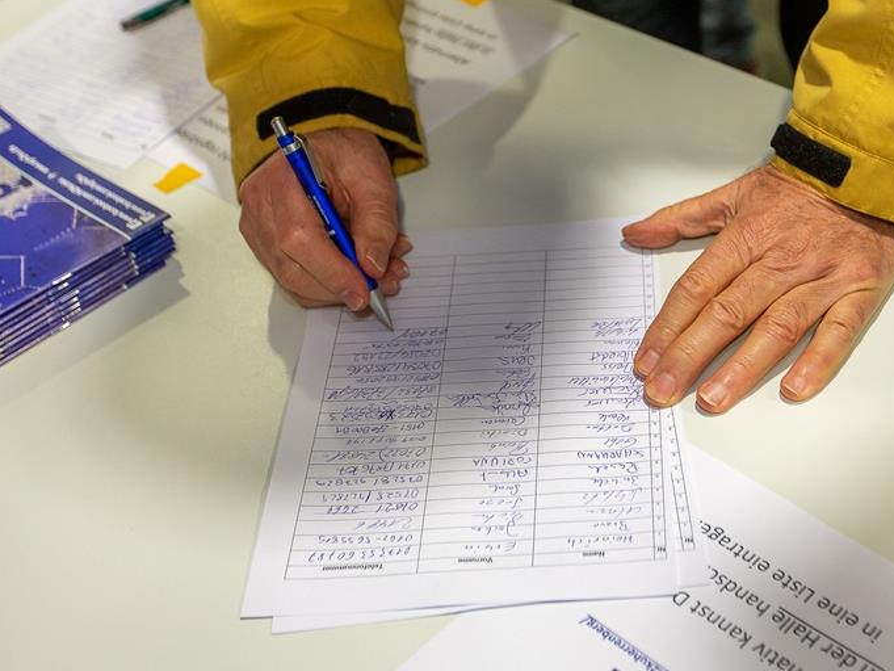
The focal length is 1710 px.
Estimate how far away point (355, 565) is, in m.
0.812
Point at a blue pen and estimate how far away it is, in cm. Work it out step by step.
Pixel: (324, 208)
Edge pixels: (276, 117), (390, 327)
Size in the image = √((390 − 276)² + (327 − 117)²) = 239 px
Physical size ≈ 13.2 cm
Depth = focal length × physical size ÷ size in the image = 1710 × 13.2 ÷ 239 = 94.4 cm
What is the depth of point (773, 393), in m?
0.882
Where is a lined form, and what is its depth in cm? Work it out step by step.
Pixel: (479, 439)
Edge pixels: (243, 612), (653, 313)
Size in the image = √((653 − 243)² + (612 − 313)²) = 507 px
Physical size ≈ 25.5 cm
Depth = focal length × physical size ÷ size in the image = 1710 × 25.5 ÷ 507 = 86.0 cm
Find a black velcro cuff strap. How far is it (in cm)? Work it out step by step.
Pixel: (341, 107)
Edge pixels: (256, 114), (414, 116)
Size in the image = √((414 − 256)² + (116 − 114)²) = 158 px
Physical size ≈ 9.2 cm
Depth = focal length × physical size ÷ size in the image = 1710 × 9.2 ÷ 158 = 99.6 cm
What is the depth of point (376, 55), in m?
1.030
